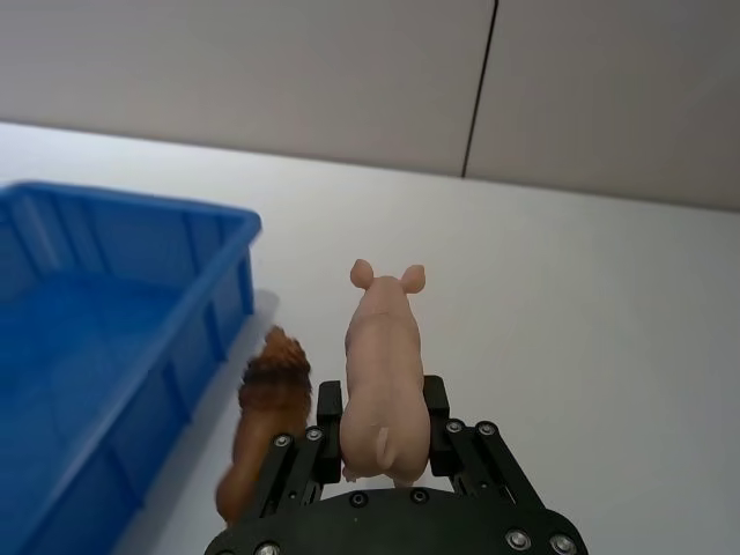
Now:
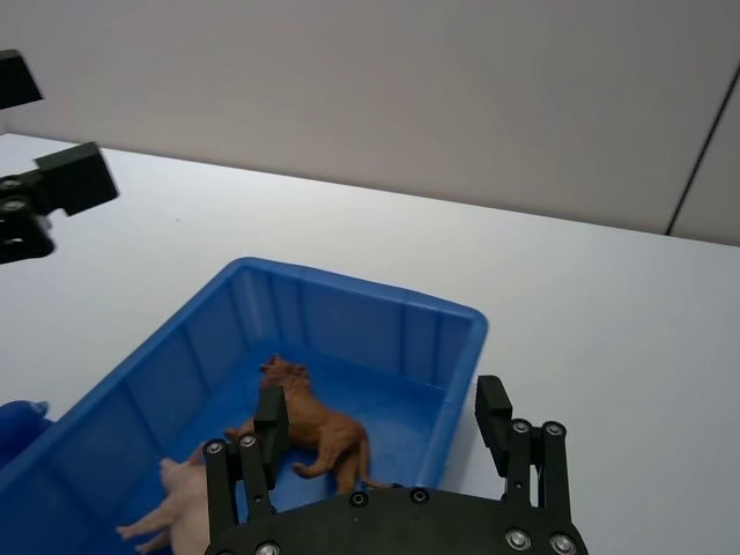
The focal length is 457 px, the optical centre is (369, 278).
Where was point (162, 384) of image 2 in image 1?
out of view
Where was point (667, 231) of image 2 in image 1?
[462, 174]
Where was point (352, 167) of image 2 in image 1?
[178, 124]
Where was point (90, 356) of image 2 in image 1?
out of view
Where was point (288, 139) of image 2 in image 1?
[109, 96]
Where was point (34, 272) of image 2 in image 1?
out of view
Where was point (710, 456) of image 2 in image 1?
[461, 326]
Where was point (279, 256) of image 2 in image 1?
hidden
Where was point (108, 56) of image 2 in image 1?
out of view
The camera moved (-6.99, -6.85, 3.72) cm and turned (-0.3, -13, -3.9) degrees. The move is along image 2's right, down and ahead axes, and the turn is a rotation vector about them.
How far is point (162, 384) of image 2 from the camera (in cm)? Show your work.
Same point in image 1: out of view, so can't triangulate
Estimated depth ≈ 27.3 cm
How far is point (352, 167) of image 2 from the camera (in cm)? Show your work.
Same point in image 1: (178, 124)
Lens distortion: small
Corrected for the turn = (178, 124) rotated by (0.3, 13, 3.9) degrees = (301, 122)
Shift in x = 301 - 352 = -51 px
Pixels from centre = 301 - 369 = -68 px
Depth = (focal length * move right - pixels from centre * move ahead) / shift = (457 * (-6.99) - (-68) * 3.72) / (-51) = (-3194.43 - (-252.96)) / (-51) = -2941.47 / (-51) = 57.7 cm
